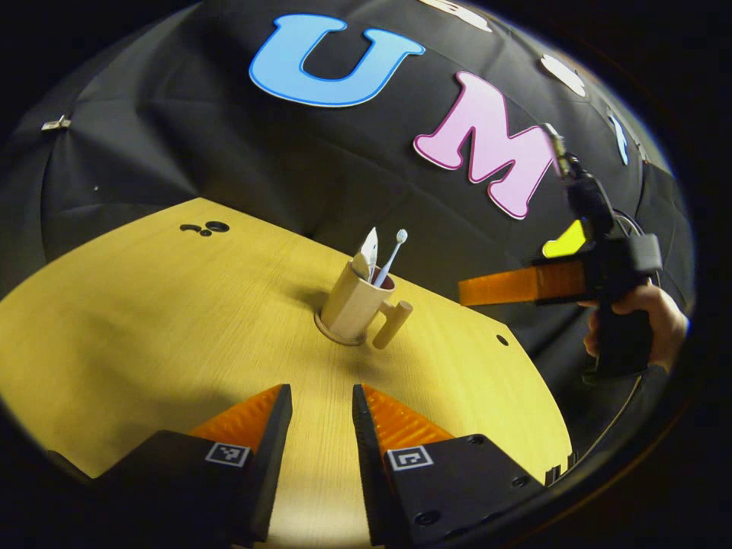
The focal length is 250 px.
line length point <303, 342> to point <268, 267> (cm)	18.9
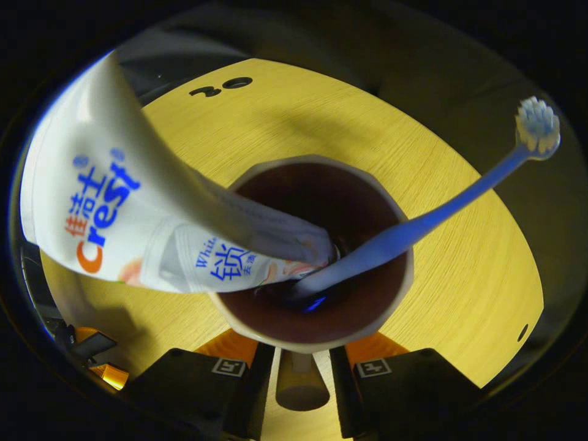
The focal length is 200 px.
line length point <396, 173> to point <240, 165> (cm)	16.7
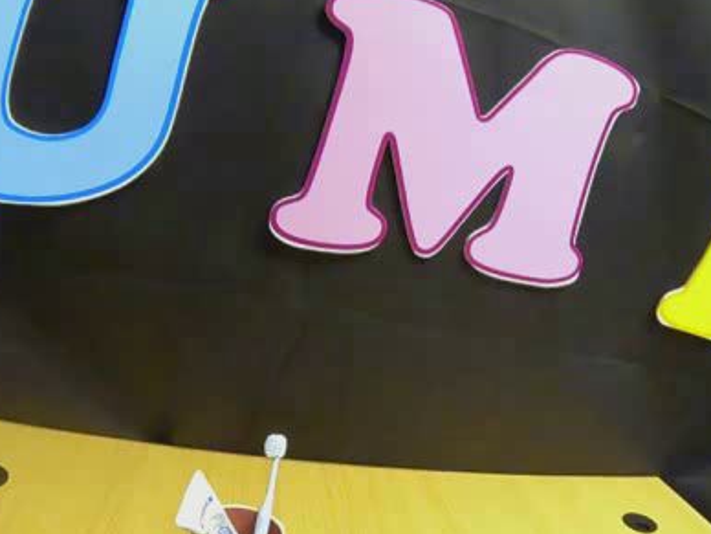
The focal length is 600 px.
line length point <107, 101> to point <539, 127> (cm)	44.1
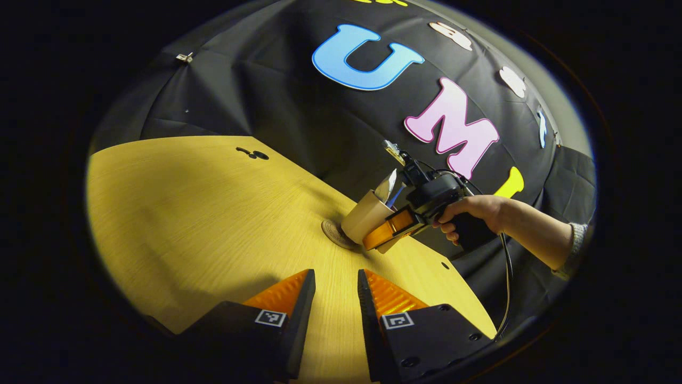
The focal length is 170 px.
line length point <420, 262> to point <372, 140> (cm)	47.4
